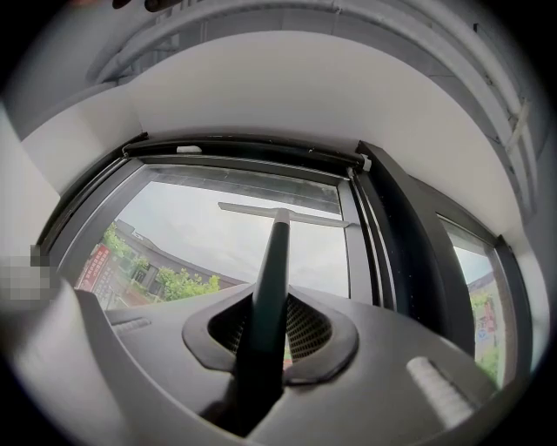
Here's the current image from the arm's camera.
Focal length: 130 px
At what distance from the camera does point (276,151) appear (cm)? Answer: 27.2 cm
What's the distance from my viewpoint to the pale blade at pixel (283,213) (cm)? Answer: 15.1 cm
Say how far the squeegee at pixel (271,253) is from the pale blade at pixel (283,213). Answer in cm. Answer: 5.5 cm
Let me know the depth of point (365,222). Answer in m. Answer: 0.187 m
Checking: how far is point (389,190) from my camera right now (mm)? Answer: 189 mm
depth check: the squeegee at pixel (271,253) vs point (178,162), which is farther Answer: point (178,162)
